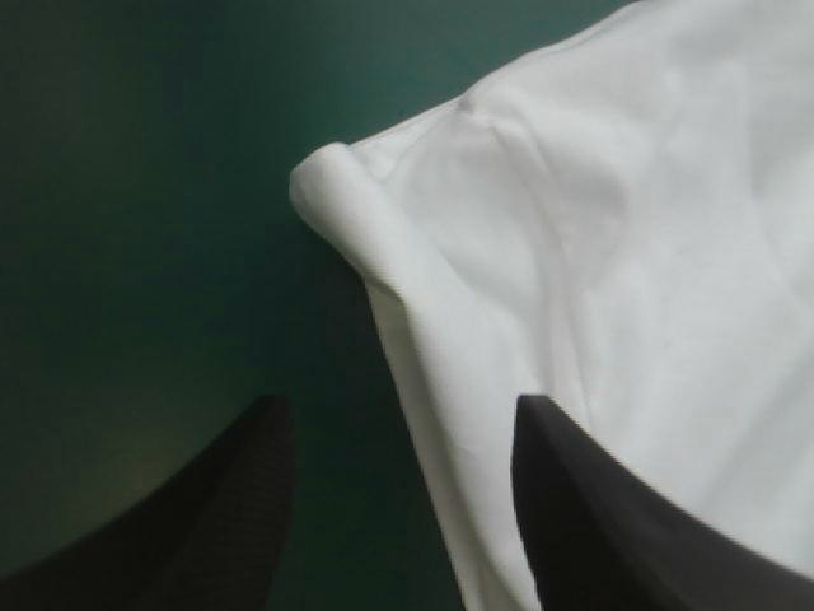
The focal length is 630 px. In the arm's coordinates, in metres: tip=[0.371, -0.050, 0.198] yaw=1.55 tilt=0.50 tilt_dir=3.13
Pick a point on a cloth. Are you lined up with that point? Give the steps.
Cloth: at (583, 234)
Spot straight below the gripper: (408, 402)
Error right in the image ~ 0.065 m
Error up in the image ~ 0.059 m
Image right, in the arm's axes = (cos(yaw), sin(yaw)) = (cos(1.55), sin(1.55)) = (0.021, 1.000)
Image up, in the arm's axes = (-sin(yaw), cos(yaw)) = (-1.000, 0.021)
Move = error right * image right + error up * image up = 0.065 * (0.021, 1.000) + 0.059 * (-1.000, 0.021) = (-0.058, 0.066) m
New position = tip + move = (0.371, -0.050) + (-0.058, 0.066) = (0.313, 0.016) m
Distance to move = sqrt((-0.058)**2 + 0.066**2) = 0.088 m
Lined up (within 0.02 m)? 0.088 >= 0.02, so no
